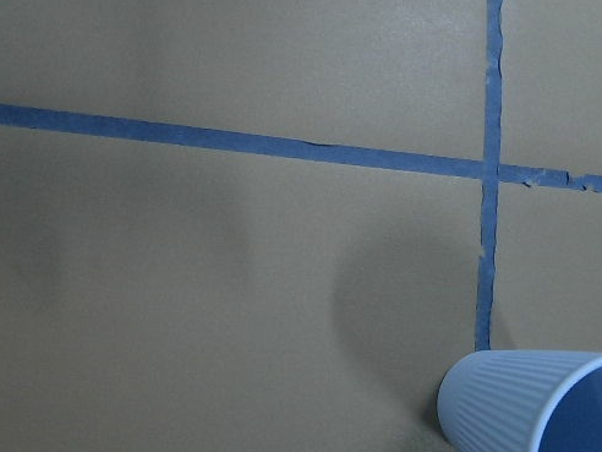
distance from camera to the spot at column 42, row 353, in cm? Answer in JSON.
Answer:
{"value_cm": 26.9}
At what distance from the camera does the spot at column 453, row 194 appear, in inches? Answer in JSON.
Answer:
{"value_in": 12.0}
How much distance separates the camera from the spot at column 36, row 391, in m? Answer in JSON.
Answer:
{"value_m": 0.267}
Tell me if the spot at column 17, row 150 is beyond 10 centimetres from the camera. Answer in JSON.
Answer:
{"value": true}
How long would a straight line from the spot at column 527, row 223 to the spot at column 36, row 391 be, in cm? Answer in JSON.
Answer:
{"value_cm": 26.3}
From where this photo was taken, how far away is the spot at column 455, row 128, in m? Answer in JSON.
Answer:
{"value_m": 0.308}
